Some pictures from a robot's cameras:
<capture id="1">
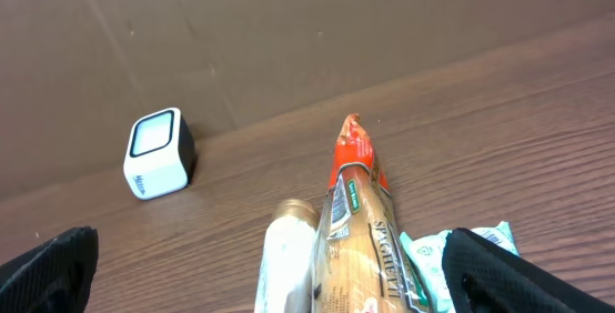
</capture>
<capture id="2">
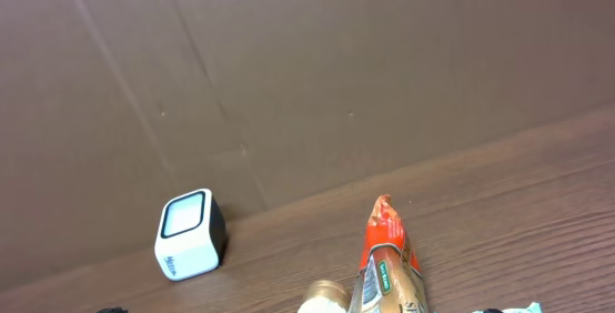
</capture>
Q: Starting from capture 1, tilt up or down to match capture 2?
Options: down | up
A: up
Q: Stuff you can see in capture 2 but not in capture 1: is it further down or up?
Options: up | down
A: up
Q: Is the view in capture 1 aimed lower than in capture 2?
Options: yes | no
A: yes
